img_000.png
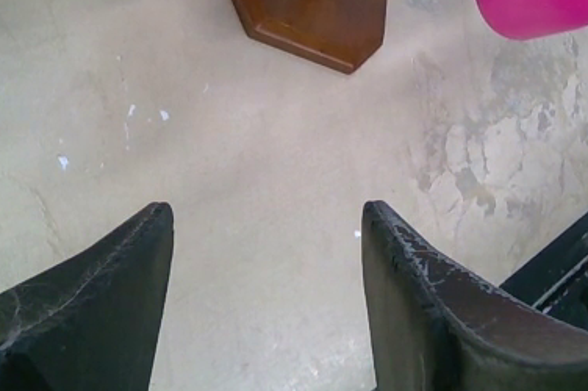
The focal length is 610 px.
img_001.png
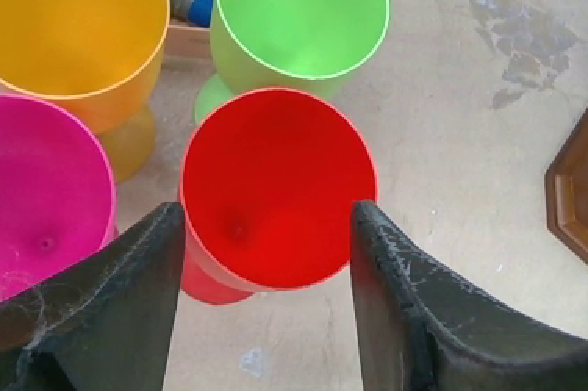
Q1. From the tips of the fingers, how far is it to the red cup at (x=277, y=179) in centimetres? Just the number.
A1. 16.7

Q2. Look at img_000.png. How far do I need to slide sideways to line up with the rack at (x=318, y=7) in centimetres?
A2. 2.4 to the right

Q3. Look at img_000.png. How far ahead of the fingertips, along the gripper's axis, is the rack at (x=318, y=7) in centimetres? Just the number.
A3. 30.1

